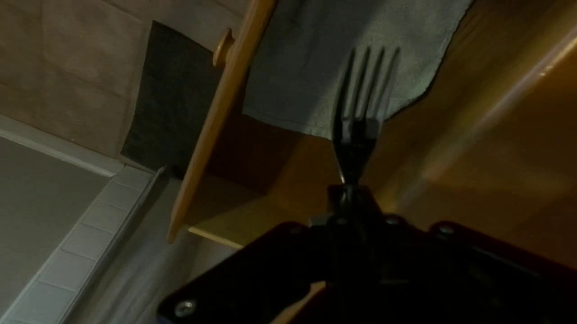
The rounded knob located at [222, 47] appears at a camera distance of 35.5 cm.
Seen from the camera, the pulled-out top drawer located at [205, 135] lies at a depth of 35.8 cm.
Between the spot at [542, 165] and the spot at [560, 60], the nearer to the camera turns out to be the spot at [560, 60].
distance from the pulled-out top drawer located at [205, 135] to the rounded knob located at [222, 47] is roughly 9.6 cm
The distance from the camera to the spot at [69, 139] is 137.0 cm.
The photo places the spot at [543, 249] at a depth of 25.5 cm.
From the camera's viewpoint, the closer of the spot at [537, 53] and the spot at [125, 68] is the spot at [537, 53].
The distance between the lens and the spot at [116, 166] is 139.6 cm.
